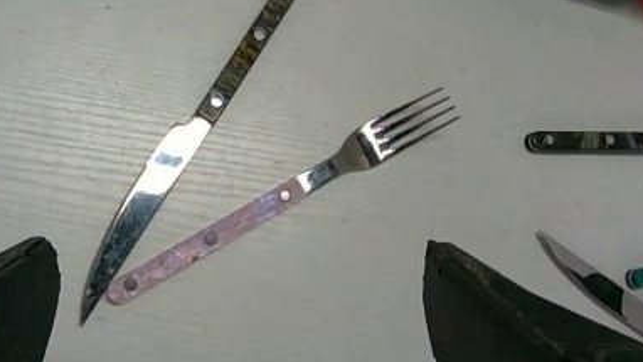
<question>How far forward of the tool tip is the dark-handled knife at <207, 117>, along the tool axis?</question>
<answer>Approx. 16.8 cm</answer>
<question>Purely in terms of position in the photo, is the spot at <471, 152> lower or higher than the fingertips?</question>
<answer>Higher</answer>
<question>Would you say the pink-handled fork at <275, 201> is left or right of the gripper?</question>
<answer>Right</answer>
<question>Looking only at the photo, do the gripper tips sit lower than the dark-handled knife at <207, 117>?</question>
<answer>Yes</answer>
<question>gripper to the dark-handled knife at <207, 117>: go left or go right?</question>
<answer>Left</answer>
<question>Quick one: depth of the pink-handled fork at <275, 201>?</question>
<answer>Approx. 36.0 cm</answer>
